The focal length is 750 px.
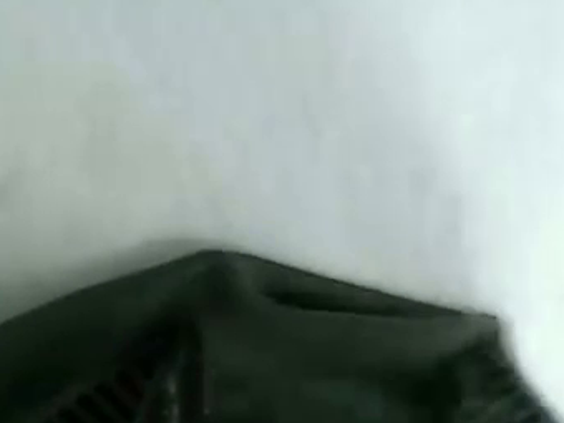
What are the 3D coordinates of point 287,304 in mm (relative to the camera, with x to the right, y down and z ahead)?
(1, 15, 119)

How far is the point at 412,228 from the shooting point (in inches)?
4.86

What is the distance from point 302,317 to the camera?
11.7 cm

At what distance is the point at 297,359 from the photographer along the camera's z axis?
4.63 inches

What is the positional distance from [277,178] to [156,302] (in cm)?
2.8

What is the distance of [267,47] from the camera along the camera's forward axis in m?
0.116

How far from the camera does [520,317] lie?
0.128 metres

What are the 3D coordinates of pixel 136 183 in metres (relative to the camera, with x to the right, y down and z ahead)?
(-0.023, -0.005, 0.118)

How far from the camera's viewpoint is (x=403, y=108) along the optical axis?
119 mm

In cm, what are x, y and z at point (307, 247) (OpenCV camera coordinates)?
(0.4, 0.6, 12.2)

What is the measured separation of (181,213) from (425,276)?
0.042 metres

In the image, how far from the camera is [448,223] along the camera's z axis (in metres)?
0.124

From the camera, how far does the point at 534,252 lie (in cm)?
12.6

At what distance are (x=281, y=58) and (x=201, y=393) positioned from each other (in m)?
0.054

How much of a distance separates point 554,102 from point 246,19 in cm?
4.9

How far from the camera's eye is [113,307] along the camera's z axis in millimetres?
113

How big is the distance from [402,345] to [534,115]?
0.041 meters
